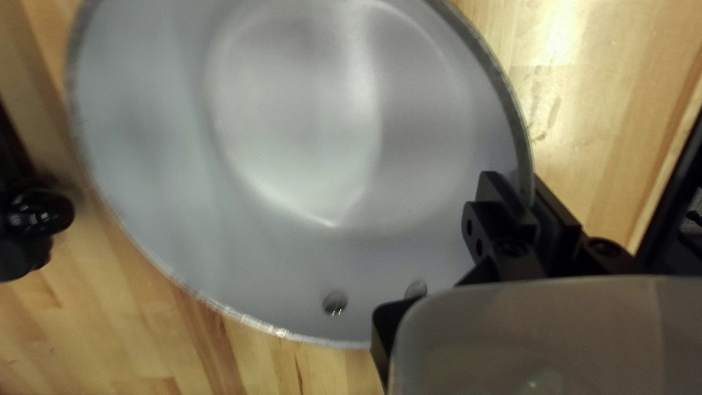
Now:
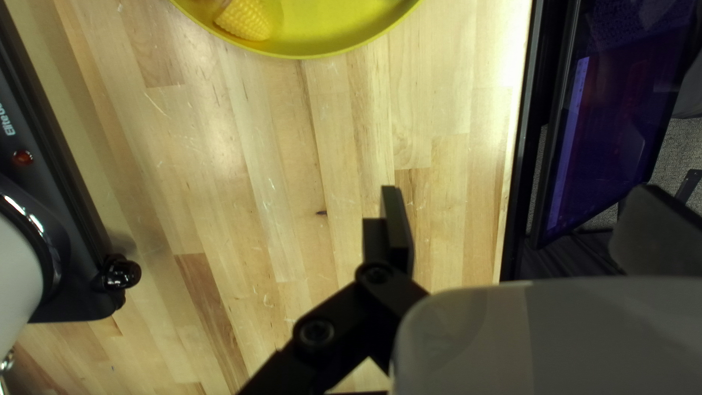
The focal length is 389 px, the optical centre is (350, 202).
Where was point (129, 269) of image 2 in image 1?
[52, 204]
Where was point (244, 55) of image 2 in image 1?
out of view
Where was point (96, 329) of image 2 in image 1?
[25, 297]
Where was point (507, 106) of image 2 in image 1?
out of view
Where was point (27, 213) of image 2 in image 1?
out of view
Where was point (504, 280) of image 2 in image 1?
[636, 269]
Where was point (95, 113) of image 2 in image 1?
out of view
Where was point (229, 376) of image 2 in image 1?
[212, 373]
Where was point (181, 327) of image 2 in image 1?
[147, 303]
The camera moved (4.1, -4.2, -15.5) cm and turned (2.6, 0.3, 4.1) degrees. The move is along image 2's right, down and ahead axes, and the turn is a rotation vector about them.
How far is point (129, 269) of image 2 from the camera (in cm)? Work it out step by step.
Match in image 1: (52, 204)
Lens distortion: small
Without the rotation = (52, 204) rotated by (-2.6, -0.3, -4.1) degrees = (50, 243)
Shift in x = 50 - 129 = -79 px
Pixels from centre = 50 - 350 = -300 px
Depth = (focal length * move right - pixels from centre * move ahead) / shift = (389 * 4.1 - (-300) * (-15.5)) / (-79) = (1594.9 - 4650) / (-79) = -3055.1 / (-79) = 38.7 cm
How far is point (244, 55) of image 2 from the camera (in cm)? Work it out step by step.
Match in image 1: out of view, so can't triangulate
Depth ≈ 32.4 cm
